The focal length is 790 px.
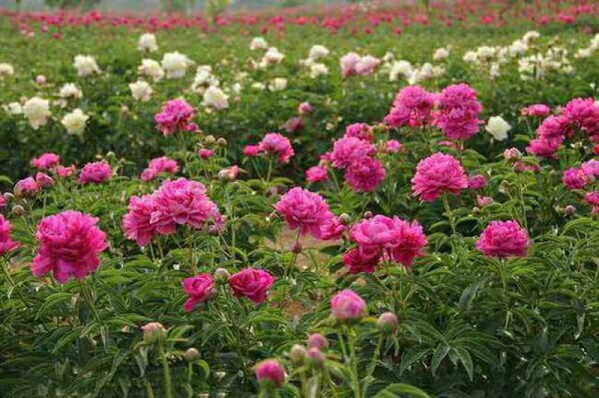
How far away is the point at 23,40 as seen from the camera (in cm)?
1388

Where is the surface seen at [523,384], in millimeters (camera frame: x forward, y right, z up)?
(2518, 717, -593)

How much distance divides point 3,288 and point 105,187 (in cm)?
157

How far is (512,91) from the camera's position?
653cm

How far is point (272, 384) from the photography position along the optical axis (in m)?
1.74

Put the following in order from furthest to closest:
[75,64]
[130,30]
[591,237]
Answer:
[130,30] > [75,64] > [591,237]

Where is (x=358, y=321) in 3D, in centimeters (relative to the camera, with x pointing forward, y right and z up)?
(182, 14, -28)

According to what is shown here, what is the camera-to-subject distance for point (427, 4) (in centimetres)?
1755

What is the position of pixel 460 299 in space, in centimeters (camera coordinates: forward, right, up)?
(265, 55, -34)

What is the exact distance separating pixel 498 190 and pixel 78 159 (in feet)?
13.8

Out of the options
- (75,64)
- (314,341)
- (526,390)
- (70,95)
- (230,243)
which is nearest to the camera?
(314,341)

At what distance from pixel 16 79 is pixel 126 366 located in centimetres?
677

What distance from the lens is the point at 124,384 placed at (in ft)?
7.62

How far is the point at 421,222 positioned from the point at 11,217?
262 centimetres

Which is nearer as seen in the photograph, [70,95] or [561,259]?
[561,259]

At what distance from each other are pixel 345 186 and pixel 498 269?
1749 mm

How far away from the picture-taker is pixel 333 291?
3229mm

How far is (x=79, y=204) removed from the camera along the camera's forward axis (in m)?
4.21

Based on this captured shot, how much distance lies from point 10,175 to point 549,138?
4.93 m

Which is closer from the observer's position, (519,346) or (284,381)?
(284,381)

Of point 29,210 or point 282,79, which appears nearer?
point 29,210

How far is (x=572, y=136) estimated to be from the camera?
153 inches

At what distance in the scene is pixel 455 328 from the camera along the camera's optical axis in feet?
8.27
